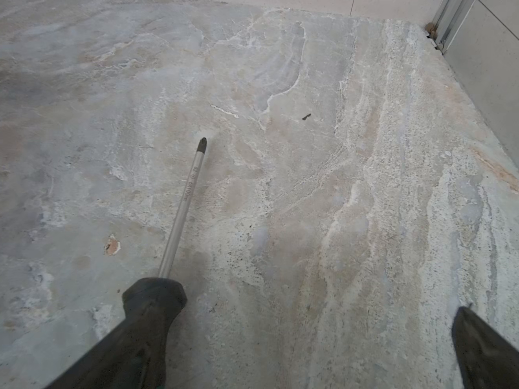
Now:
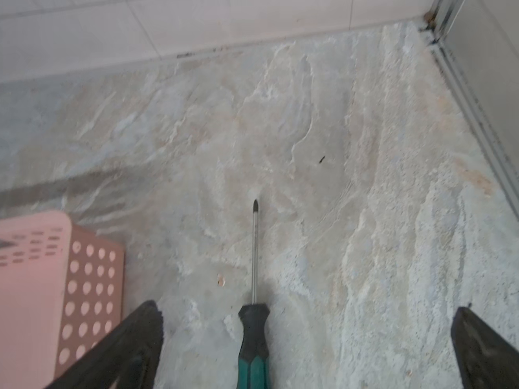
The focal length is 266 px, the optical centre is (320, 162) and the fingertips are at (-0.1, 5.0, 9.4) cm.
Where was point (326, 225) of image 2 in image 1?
[302, 192]
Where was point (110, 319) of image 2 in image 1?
out of view
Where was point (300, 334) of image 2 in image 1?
[236, 354]
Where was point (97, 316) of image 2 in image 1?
out of view
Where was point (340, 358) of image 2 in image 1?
out of view
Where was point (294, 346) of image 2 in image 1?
[219, 376]
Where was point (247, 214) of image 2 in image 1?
[186, 159]
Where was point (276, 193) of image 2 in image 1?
[236, 142]
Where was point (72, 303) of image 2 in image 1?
out of view
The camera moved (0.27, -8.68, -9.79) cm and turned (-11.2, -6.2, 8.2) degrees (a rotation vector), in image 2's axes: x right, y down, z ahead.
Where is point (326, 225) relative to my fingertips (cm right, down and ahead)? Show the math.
Same point in image 1: (302, 192)
Lens distortion: small
Corrected for the turn = (302, 192) rotated by (11.2, 6.2, -8.2) degrees = (332, 140)
Parallax in y = 140 − 225 = -85 px
Pixels from centre = 140 − 162 = -22 px
Depth = (focal length × move down − pixels from centre × move ahead) / parallax = (266 × (-8.68) − (-22) × (-9.79)) / (-85) = (-2308.88 − 215.38) / (-85) = -2524.26 / (-85) = 29.7 cm
Right of the camera ≈ 0.6 cm
Down from the camera ≈ 6.7 cm
Offset = (right, down, depth) − fingertips = (0.6, 6.7, 29.7) − (-0.1, 5.0, 9.4) = (0.7, 1.7, 20.3) cm
Between the fingers? no
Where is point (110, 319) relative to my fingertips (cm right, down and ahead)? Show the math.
Same point in image 1: out of view, so can't triangulate
Depth ≈ 24.9 cm
Right of the camera ≈ -19.7 cm
Down from the camera ≈ 13.8 cm
Offset = (right, down, depth) − fingertips = (-19.7, 13.8, 24.9) − (-0.1, 5.0, 9.4) = (-19.6, 8.8, 15.5) cm
Between the fingers? no
